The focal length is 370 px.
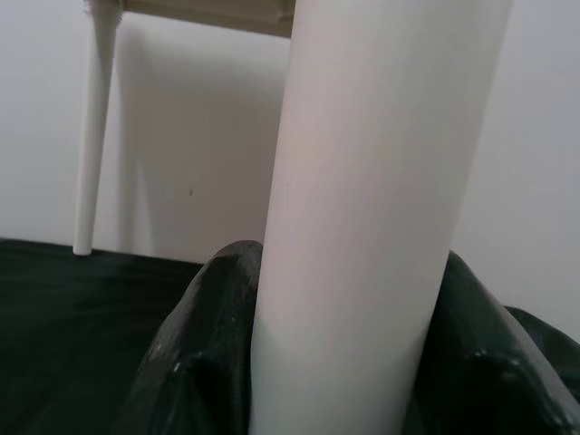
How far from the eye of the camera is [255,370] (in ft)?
0.217

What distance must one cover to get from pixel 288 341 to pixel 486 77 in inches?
2.09

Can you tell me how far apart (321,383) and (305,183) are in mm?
34

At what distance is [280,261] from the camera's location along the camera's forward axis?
0.062 m

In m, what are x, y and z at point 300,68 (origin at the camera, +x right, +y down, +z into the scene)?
(0.002, -0.024, 0.061)

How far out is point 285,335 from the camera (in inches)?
2.44

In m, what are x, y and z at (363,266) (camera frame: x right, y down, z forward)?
(0.012, 0.009, 0.059)

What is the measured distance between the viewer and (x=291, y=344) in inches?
2.44

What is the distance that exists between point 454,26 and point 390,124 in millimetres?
17

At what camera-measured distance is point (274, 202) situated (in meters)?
0.065

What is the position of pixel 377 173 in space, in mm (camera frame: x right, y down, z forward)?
(14, -6, 58)

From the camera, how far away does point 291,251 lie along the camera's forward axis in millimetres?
61

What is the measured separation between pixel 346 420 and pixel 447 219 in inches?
1.51

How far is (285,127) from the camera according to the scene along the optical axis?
6.3cm

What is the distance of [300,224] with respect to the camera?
60 millimetres

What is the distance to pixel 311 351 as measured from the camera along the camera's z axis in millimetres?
61

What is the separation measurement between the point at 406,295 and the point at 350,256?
12mm
